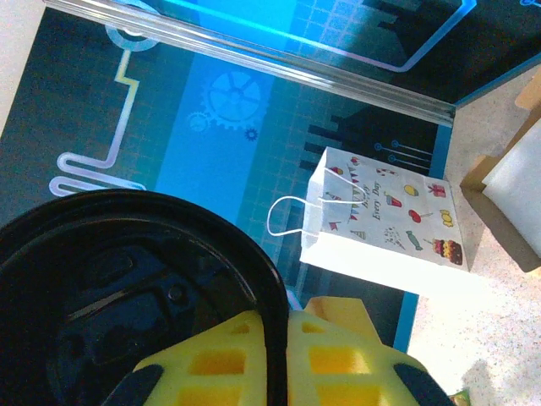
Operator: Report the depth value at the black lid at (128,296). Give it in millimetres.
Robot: 99 millimetres
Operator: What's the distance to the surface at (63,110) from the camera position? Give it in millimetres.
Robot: 714 millimetres
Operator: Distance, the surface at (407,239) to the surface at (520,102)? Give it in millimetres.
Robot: 260 millimetres
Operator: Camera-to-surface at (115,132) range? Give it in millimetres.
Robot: 723 millimetres
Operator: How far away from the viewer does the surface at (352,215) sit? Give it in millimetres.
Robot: 564 millimetres
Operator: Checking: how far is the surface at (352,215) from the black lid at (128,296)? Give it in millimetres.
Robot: 499 millimetres
